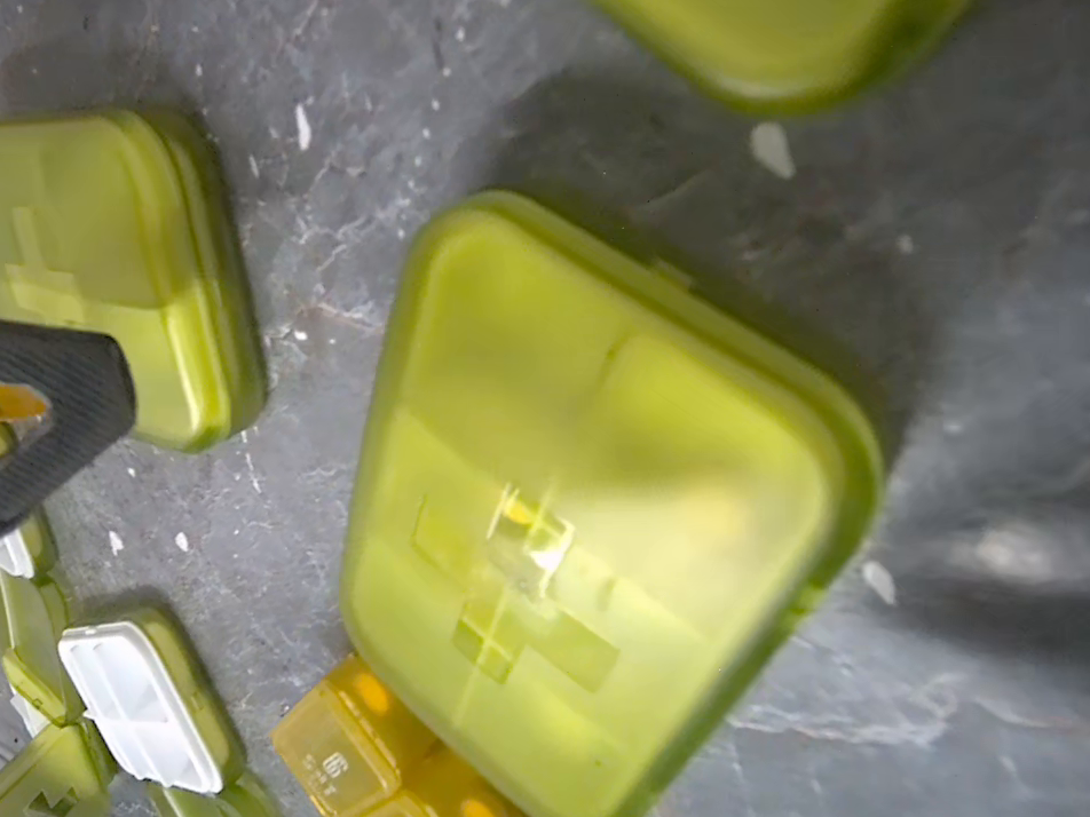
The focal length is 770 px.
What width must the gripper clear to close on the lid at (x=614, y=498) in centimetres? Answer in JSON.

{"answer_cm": 6.9}

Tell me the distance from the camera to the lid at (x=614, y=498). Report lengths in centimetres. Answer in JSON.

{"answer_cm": 10.4}

